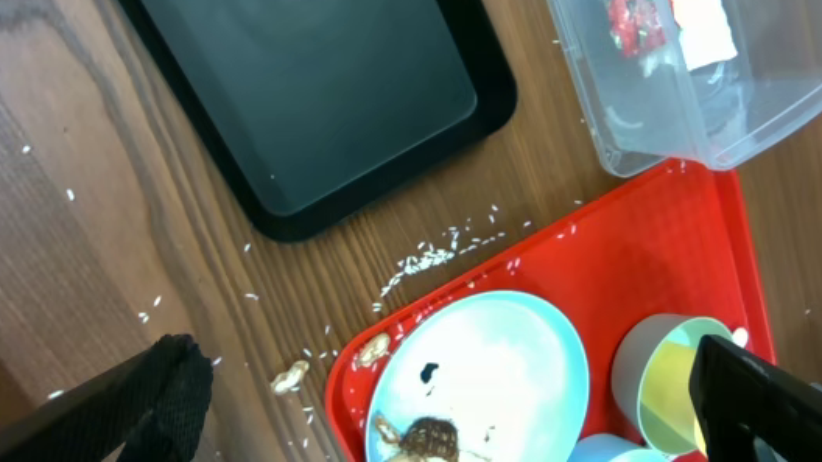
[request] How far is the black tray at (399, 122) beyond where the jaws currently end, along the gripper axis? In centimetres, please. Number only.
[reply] 26.0
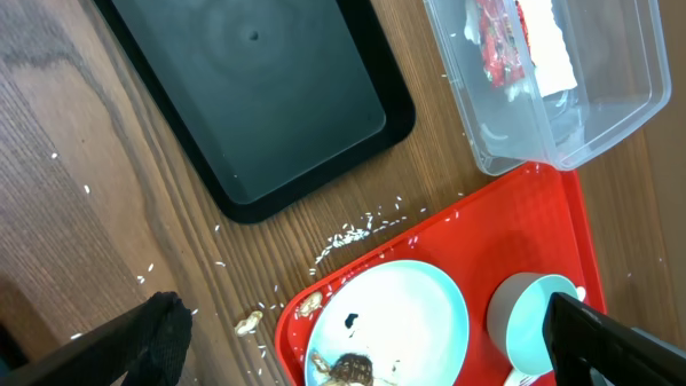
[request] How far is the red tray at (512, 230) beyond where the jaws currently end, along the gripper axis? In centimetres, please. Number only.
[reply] 30.7
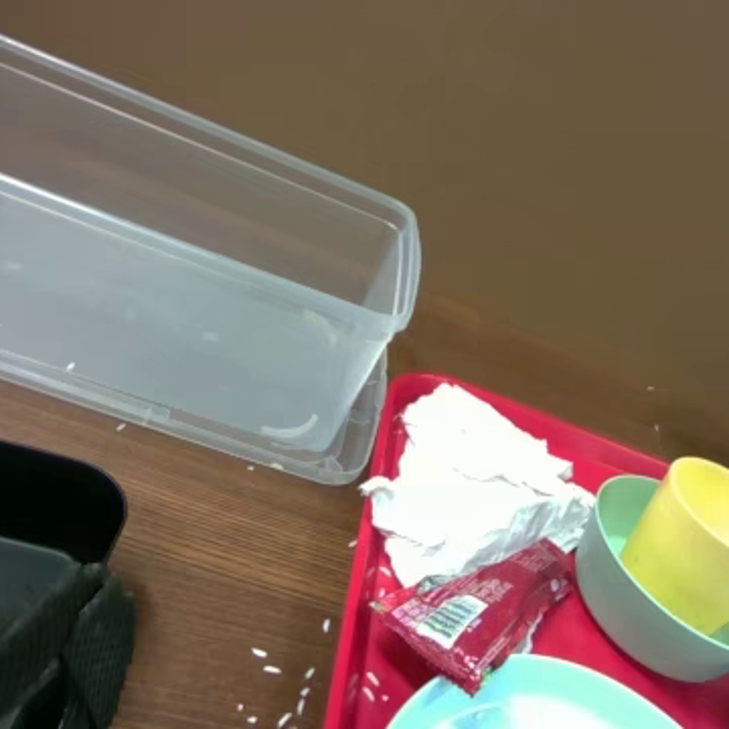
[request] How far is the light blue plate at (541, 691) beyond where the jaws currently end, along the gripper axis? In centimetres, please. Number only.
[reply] 12.4
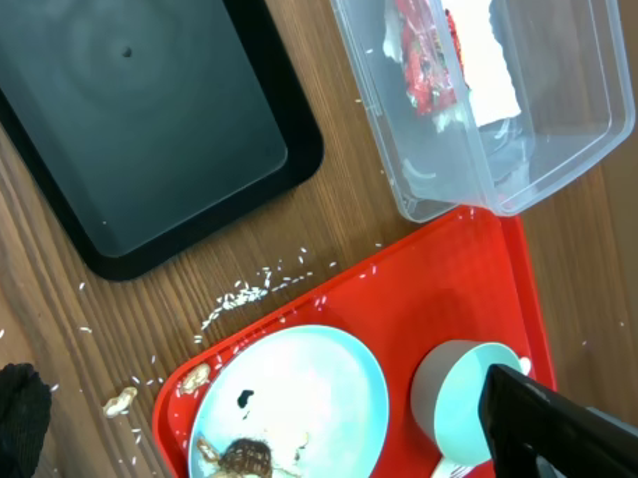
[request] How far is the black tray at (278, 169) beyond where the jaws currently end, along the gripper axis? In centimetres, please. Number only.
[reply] 27.9
